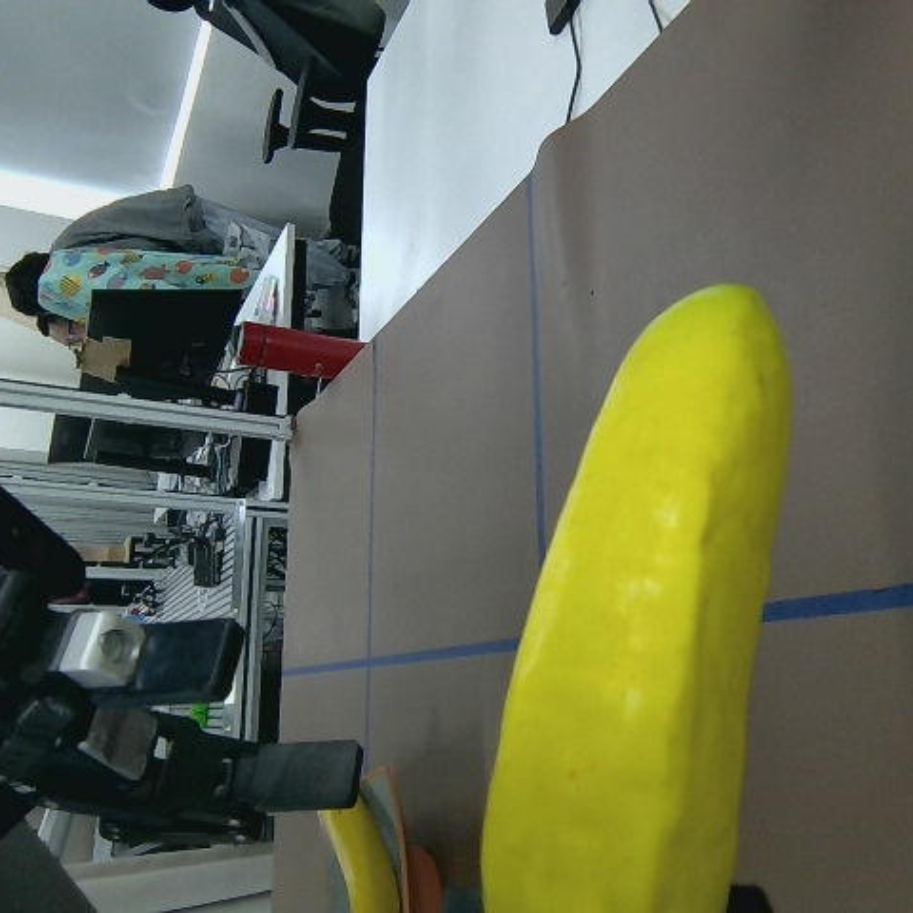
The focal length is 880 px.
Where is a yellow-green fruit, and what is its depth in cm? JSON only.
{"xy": [617, 775], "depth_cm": 12.2}
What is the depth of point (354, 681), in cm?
104.3
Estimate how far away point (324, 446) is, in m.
1.265
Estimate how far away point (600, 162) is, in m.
0.662
